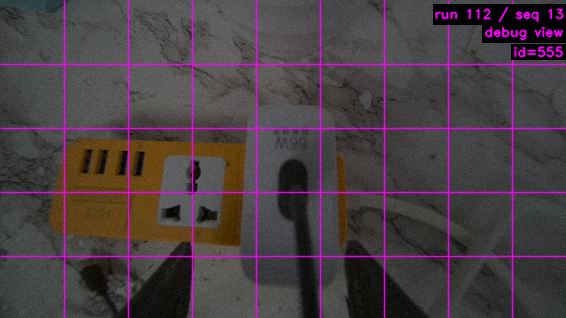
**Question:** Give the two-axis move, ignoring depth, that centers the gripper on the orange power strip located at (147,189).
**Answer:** 6.2 cm left, 0.6 cm up

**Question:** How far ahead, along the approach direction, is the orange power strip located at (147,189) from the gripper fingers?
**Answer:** 3.1 cm

